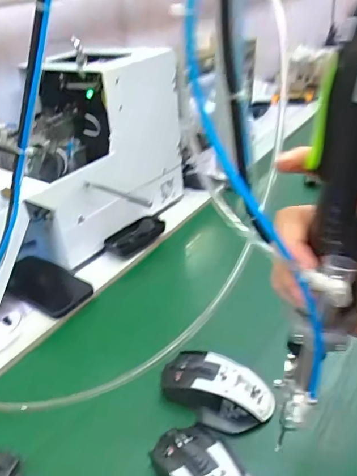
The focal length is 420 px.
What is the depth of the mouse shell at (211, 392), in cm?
44.5
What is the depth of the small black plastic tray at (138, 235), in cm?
69.7
